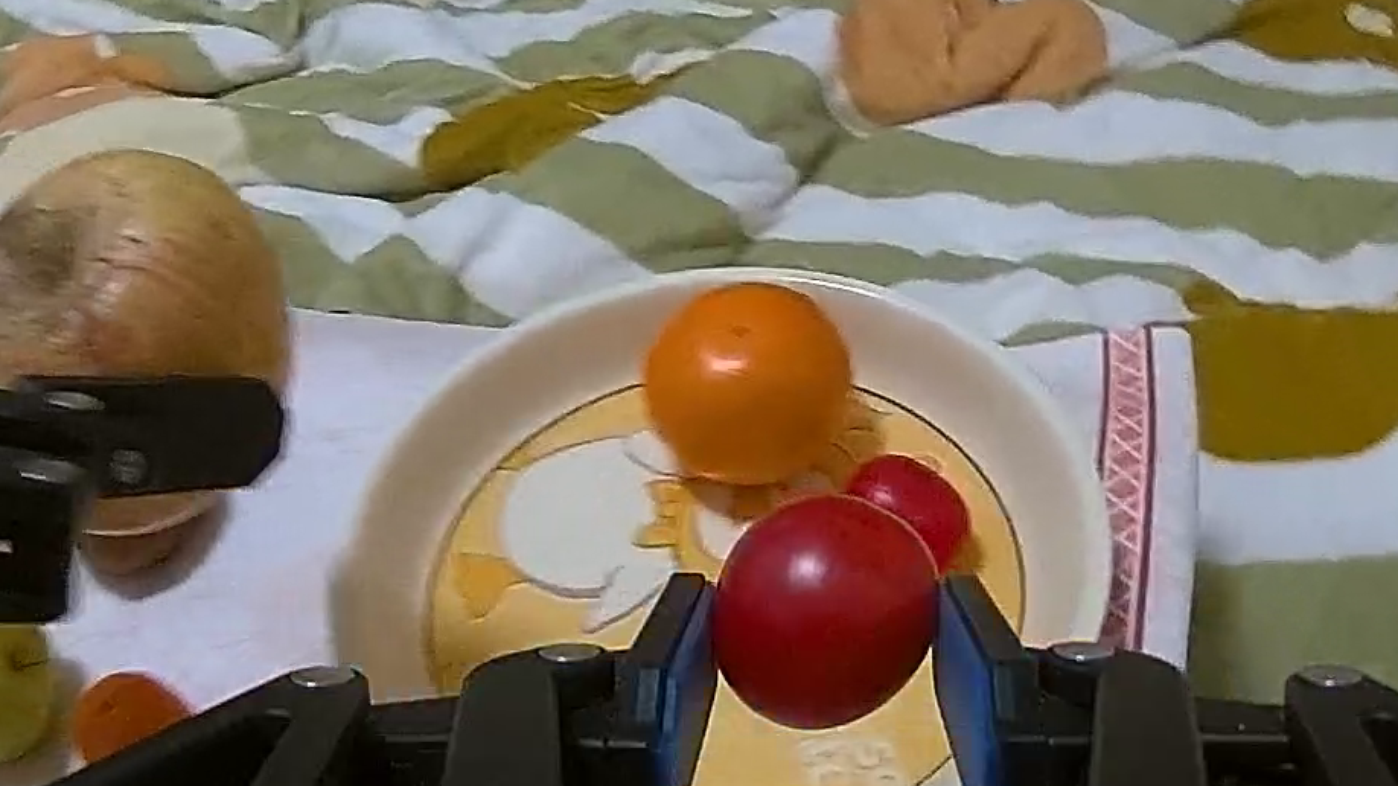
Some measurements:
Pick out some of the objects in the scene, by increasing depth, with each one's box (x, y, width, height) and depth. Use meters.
orange fruit: [70, 670, 120, 93], 0.242 m
orange fruit: [643, 282, 208, 204], 0.301 m

